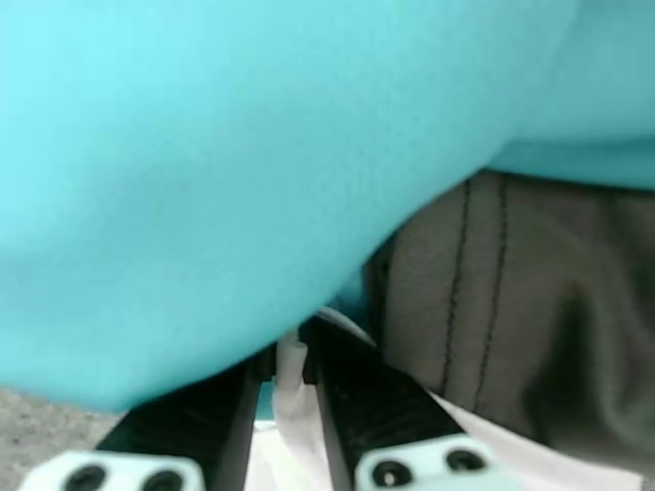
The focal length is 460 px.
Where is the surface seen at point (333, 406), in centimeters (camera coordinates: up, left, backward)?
(-3.2, -0.3, -9.0)

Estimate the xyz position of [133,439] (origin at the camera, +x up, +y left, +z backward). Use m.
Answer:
(-0.034, 0.031, -0.080)

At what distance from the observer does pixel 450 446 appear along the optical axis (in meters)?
0.08

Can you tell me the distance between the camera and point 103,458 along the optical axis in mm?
72

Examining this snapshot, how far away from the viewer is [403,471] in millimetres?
74

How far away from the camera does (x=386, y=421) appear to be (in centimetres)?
8.5

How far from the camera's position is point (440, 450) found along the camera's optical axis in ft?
0.25

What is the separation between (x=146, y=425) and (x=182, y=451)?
1.0 cm

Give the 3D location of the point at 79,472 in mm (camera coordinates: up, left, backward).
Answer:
(-35, 35, -70)

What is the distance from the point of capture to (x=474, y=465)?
75mm

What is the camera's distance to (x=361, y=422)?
0.09 metres

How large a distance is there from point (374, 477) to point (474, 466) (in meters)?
0.02

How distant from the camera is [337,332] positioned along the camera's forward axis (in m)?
0.12

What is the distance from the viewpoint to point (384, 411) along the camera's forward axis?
0.287 feet
